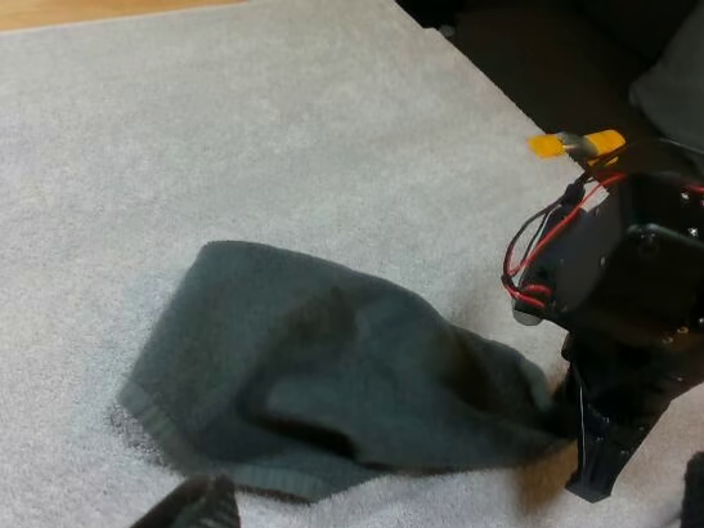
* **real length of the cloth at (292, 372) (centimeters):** 26.9
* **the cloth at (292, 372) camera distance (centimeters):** 48.9
